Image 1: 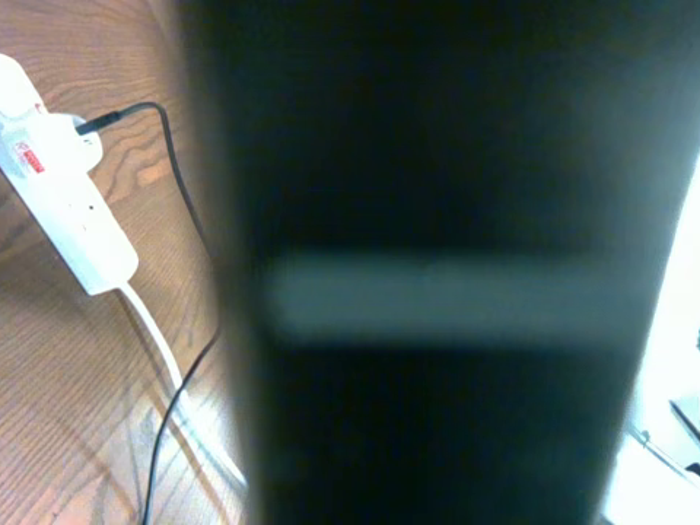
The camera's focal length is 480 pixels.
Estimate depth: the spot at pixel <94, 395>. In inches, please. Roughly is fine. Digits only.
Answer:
16
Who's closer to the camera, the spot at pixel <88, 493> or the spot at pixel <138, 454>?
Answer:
spot at pixel <88, 493>
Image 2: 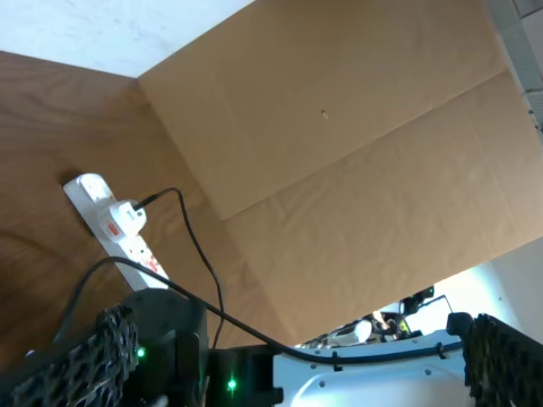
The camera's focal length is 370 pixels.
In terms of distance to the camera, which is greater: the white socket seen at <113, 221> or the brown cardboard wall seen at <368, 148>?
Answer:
brown cardboard wall
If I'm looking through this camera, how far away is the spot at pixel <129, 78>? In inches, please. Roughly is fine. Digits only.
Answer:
35
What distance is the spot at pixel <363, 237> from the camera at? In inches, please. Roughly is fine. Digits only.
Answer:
36
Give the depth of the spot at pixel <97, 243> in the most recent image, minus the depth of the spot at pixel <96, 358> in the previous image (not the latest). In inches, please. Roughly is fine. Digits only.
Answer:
4
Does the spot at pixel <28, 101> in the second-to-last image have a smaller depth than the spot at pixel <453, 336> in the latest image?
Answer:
No.
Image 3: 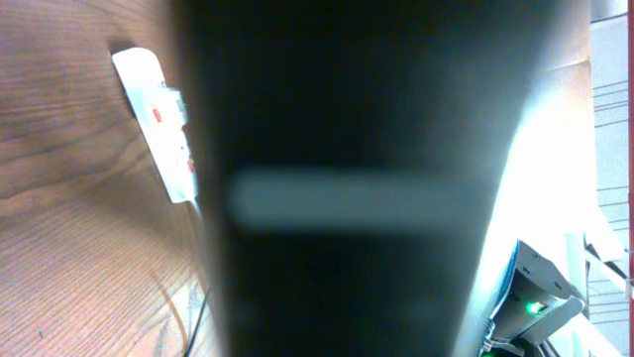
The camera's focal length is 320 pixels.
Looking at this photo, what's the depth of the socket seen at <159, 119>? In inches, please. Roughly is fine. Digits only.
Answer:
15
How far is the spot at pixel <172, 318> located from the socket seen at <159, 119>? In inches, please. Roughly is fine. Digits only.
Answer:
10
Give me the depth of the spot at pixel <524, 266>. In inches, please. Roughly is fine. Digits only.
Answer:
8
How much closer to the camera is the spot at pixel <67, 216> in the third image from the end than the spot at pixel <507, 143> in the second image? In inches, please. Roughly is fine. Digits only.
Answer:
15
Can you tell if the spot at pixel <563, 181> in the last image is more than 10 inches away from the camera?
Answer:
Yes.
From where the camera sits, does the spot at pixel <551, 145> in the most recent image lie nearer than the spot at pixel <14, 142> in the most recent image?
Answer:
No.
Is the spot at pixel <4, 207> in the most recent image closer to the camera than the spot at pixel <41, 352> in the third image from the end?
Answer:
Yes.
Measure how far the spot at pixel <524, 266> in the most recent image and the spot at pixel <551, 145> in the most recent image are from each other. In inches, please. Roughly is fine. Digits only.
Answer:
27
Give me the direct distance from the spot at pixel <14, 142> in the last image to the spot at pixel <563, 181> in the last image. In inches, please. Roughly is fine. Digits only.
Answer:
38
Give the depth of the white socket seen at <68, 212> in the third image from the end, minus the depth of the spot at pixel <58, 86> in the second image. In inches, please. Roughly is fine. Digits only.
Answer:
-8
